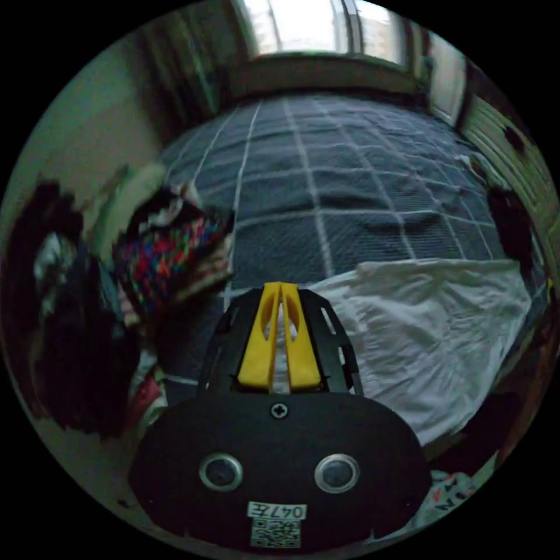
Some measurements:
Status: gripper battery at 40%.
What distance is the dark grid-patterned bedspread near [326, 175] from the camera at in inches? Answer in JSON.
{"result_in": 16.9}
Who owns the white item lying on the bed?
Can't tell from the photo.
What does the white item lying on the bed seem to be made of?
It seems to be made of thin, wrinkled fabric.
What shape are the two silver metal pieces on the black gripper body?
They are round.
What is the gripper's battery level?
The gripper's battery is at 40%.
